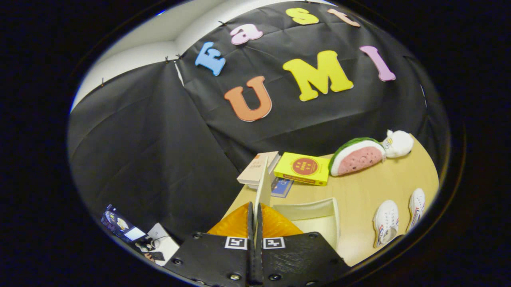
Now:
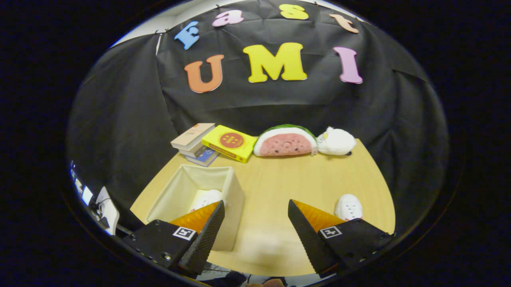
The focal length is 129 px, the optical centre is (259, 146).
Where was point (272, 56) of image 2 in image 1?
[314, 69]
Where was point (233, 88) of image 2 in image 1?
[286, 110]
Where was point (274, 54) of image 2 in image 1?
[315, 66]
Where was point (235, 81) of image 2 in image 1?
[286, 102]
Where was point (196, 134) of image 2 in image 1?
[264, 167]
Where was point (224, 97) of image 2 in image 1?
[279, 121]
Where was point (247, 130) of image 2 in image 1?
[312, 152]
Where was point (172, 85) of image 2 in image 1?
[217, 117]
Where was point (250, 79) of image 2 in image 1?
[302, 98]
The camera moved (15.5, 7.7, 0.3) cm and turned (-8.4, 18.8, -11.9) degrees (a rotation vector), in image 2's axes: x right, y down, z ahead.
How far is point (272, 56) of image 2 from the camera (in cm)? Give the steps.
In image 1: (314, 69)
Lens distortion: too large to triangulate
Depth ≈ 57.6 cm
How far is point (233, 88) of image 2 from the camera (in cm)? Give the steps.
In image 1: (286, 110)
Lens distortion: too large to triangulate
Depth ≈ 74.3 cm
